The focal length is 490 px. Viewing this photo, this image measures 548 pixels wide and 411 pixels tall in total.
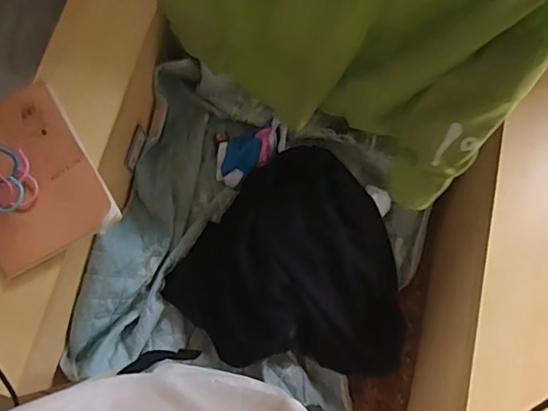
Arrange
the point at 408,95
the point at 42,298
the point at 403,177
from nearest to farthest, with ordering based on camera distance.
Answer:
1. the point at 408,95
2. the point at 403,177
3. the point at 42,298

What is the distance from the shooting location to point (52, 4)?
818 mm

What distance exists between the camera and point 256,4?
0.44 m

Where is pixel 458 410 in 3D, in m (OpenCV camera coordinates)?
(0.251, 0.280, 0.686)

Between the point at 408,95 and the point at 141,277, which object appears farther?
the point at 141,277

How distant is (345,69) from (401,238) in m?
0.45

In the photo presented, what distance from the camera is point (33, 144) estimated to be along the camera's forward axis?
704 mm

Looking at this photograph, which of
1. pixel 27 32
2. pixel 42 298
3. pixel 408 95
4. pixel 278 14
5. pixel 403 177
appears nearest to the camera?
pixel 278 14

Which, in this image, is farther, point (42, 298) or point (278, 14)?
point (42, 298)

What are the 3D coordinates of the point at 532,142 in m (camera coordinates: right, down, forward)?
(0.376, -0.091, 0.736)

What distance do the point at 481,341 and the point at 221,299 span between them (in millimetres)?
387

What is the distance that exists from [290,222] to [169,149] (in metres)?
0.28

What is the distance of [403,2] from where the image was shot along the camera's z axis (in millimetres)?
379

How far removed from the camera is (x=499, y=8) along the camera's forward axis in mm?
346

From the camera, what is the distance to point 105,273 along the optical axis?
0.76 m

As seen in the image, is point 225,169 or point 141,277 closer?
point 141,277

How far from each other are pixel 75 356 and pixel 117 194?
0.899 feet

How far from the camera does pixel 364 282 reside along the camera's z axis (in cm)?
81.1

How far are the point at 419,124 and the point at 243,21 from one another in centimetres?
20.0

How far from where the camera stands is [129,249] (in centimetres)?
80.9

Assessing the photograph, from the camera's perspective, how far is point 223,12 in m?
0.46

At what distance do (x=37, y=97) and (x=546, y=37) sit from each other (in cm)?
66.6

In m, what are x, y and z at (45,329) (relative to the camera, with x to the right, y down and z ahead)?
(-0.324, 0.175, 0.679)
